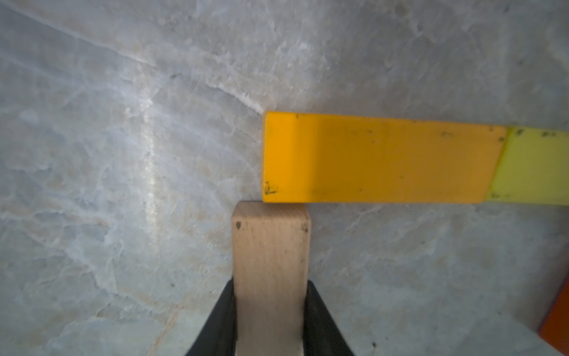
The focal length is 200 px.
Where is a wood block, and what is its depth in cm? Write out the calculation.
Location: (269, 227)
Edges: (233, 278), (307, 278)
Apparent size = 307 − 233 = 74 px
Physical size ≈ 2.9 cm
Distance from the camera = focal length × physical size ÷ apparent size = 200 × 2.9 ÷ 74 = 7.8 cm
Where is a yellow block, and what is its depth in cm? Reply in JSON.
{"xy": [330, 157], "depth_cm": 7.0}
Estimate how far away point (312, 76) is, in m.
0.07
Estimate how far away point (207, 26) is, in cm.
6.7
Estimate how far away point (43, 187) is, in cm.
7.5
